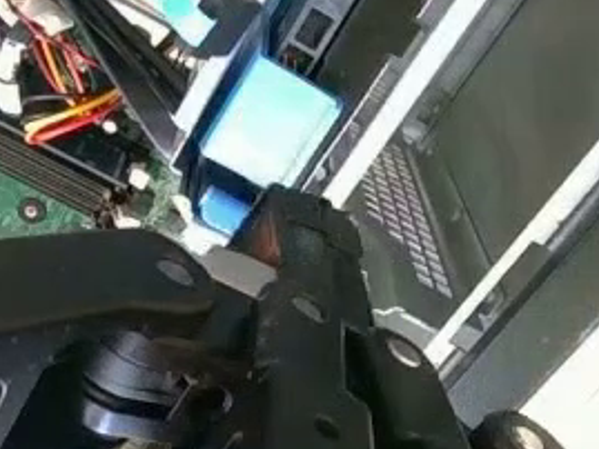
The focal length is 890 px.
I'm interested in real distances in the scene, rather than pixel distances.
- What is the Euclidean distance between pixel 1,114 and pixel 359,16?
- 174 millimeters.
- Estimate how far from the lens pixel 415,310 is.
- 225 millimeters.
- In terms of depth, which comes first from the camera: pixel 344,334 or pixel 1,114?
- Pixel 344,334.
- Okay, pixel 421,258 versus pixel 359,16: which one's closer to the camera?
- Pixel 359,16.
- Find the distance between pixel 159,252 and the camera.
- 113 millimeters.
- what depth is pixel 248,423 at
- 91 millimeters.
